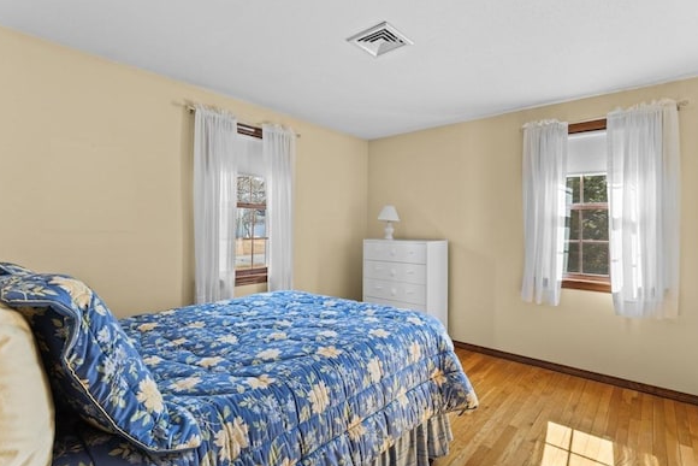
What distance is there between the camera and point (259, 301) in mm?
2796

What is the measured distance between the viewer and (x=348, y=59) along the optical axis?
2.66m

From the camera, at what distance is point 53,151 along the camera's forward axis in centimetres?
252

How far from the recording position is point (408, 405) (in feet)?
6.12

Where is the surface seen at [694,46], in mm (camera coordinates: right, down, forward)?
(2245, -1211, 2407)

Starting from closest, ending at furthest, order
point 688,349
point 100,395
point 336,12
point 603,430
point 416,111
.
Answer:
1. point 100,395
2. point 336,12
3. point 603,430
4. point 688,349
5. point 416,111

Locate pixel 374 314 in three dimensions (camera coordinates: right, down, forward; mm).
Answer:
(160, 506, 2331)

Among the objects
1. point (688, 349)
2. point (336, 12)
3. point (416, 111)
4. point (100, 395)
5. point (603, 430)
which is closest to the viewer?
point (100, 395)

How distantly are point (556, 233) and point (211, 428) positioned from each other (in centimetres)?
327

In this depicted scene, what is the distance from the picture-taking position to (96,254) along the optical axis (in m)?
2.71

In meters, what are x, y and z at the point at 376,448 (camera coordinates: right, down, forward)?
(0.12, 0.94, 1.65)

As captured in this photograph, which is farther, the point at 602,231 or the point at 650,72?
the point at 602,231

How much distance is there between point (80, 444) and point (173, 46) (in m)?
2.42

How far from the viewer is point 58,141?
99.8 inches

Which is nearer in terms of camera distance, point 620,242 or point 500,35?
point 500,35

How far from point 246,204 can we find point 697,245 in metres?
3.78

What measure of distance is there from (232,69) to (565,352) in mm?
3773

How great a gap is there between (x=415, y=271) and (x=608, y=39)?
2.47 m

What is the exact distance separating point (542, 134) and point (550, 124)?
11cm

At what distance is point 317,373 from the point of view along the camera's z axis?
60.5 inches

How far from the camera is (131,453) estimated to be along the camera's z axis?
39.6 inches

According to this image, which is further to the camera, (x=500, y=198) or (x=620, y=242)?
(x=500, y=198)

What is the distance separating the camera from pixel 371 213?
4996mm
